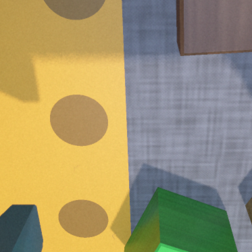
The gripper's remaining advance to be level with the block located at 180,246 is 2.2 cm.
